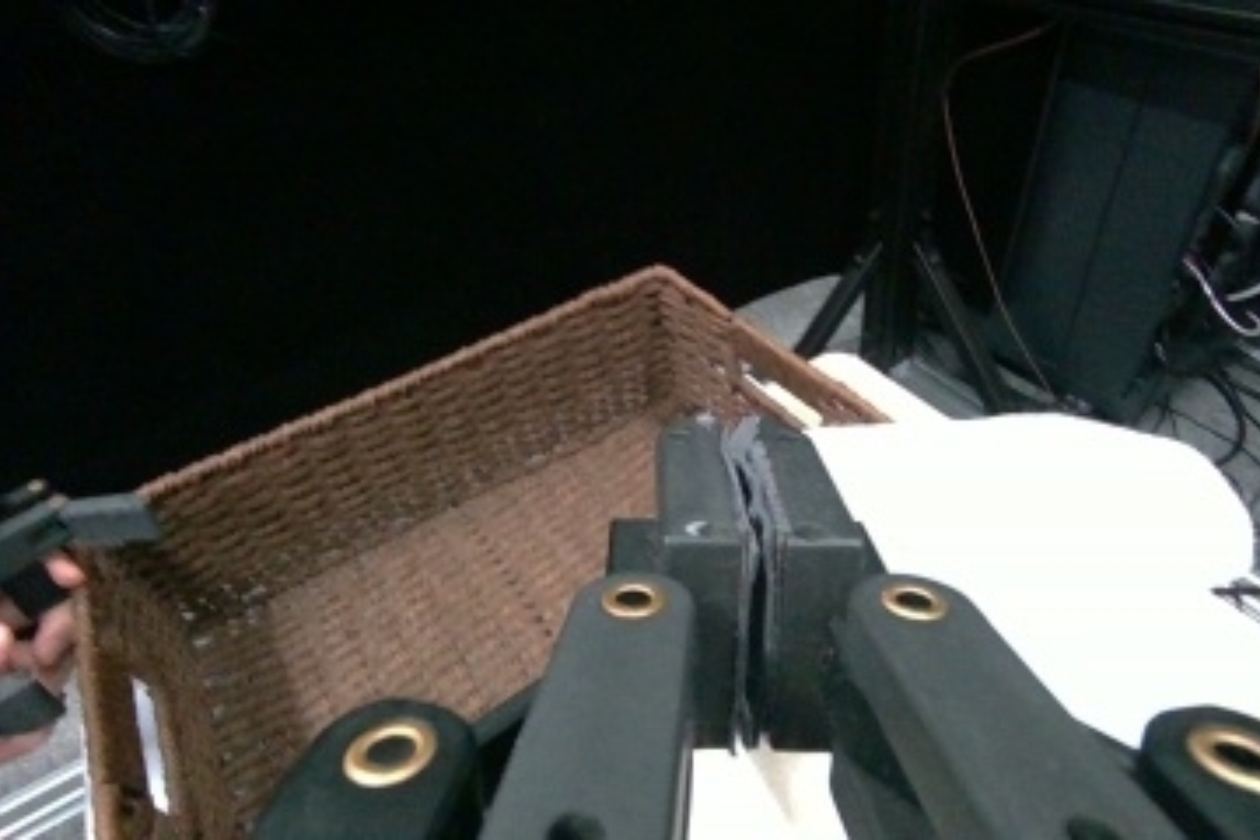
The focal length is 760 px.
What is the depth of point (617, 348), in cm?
54.7
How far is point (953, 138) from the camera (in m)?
1.316
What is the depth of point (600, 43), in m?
1.064
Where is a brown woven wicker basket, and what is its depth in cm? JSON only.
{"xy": [369, 565], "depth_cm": 51.3}
